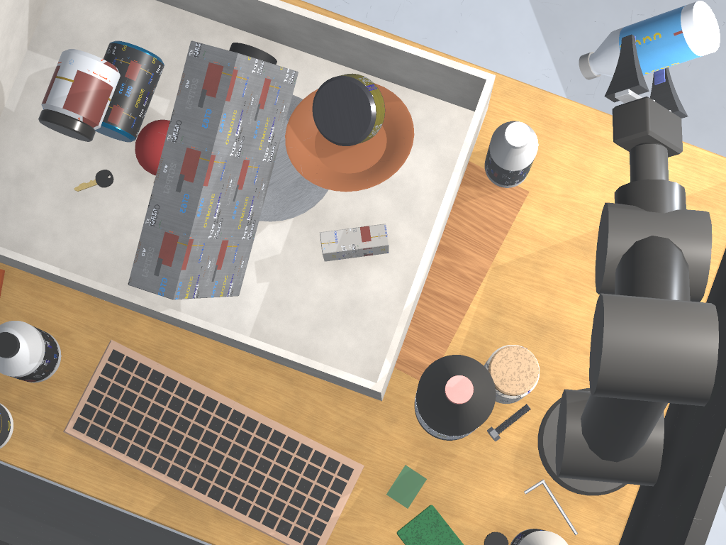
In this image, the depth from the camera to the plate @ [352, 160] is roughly 1.93 m.
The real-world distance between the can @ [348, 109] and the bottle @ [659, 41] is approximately 0.38 m.
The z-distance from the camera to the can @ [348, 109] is 1.89 m.
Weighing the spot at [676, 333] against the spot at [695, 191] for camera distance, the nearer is the spot at [676, 333].
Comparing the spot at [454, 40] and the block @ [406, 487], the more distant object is the spot at [454, 40].
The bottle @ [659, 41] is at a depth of 1.76 m.
